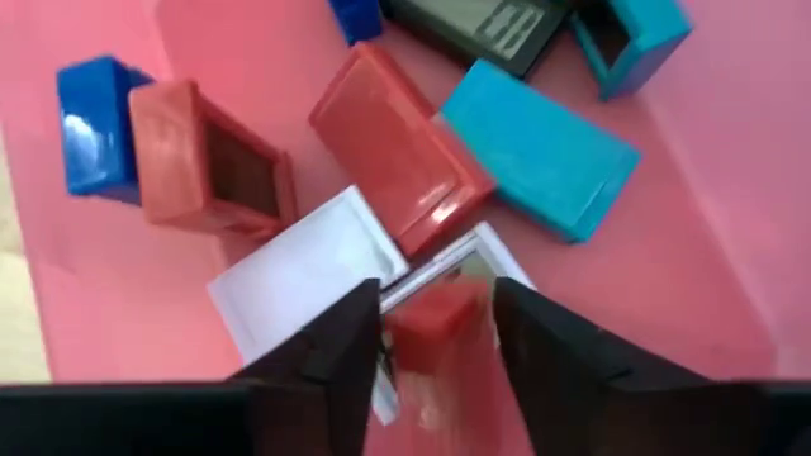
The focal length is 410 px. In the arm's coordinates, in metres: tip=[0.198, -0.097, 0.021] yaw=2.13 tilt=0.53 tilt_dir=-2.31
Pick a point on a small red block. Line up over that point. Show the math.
Small red block: pixel (431, 341)
Where the gripper would land: (443, 295)
Offset right in the image ≈ -0.002 m
Offset up in the image ≈ -0.011 m
Image right, in the arm's axes = (cos(yaw), sin(yaw)) = (cos(2.13), sin(2.13)) = (-0.531, 0.848)
Image up, in the arm's axes = (-sin(yaw), cos(yaw)) = (-0.848, -0.531)
Move = offset right × image right + offset up × image up = -0.002 × (-0.531, 0.848) + (-0.011) × (-0.848, -0.531) = (0.010, 0.004) m
Target = tip + move = (0.198, -0.097) + (0.010, 0.004) = (0.208, -0.093) m
Distance to move = √(0.010² + 0.004²) = 0.011 m
Lined up before the move (within 0.02 m)? 0.011 < 0.02, so yes
